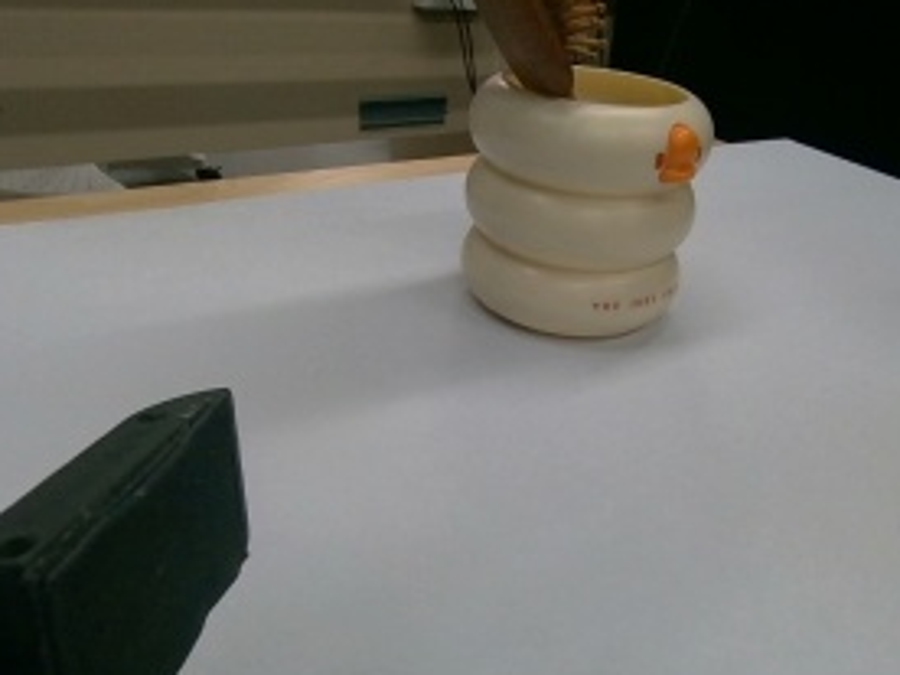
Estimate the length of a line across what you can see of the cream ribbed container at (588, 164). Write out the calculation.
Real span ≈ 9.5 cm
Edge pixels: (466, 195), (691, 206)
Span in pixels = √((691 − 466)² + (206 − 195)²) = 225 px
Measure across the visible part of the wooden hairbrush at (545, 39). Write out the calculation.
Real span ≈ 3.9 cm
Edge pixels: (497, 39), (601, 39)
Span in pixels = 601 − 497 = 104 px
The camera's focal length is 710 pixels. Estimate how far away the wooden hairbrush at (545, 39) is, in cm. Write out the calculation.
Depth = focal length × real span / span in pixels = 710 × 3.9 / 104 = 26.6 cm
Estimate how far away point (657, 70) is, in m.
1.44
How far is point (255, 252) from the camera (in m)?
0.36
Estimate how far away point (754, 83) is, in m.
1.54
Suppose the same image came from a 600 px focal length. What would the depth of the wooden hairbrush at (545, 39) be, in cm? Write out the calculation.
Depth = focal length × real span / span in pixels = 600 × 3.9 / 104 = 22.5 cm
